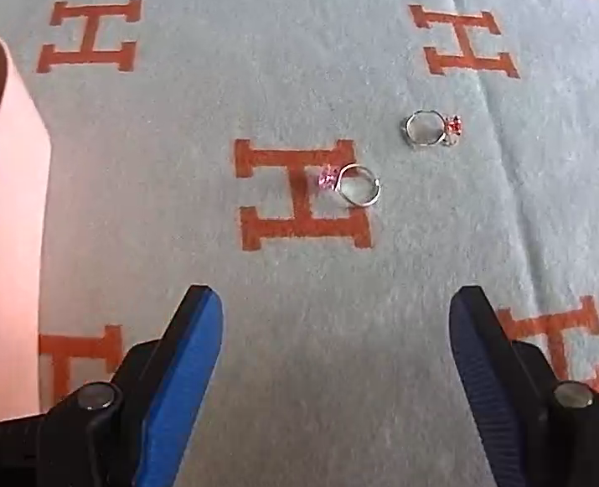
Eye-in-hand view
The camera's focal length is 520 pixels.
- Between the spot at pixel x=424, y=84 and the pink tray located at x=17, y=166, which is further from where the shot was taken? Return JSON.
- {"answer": "spot at pixel x=424, y=84"}
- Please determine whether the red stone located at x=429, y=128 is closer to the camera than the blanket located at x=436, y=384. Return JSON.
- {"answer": false}
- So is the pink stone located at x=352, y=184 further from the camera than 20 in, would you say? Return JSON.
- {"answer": false}
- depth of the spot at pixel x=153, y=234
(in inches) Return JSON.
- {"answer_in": 7.0}
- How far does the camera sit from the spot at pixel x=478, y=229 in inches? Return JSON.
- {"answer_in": 7.4}
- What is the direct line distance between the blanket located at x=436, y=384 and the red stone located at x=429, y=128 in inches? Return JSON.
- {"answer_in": 4.0}
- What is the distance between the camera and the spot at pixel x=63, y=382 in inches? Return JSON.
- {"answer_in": 6.1}
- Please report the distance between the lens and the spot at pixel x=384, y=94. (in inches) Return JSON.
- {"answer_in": 8.1}
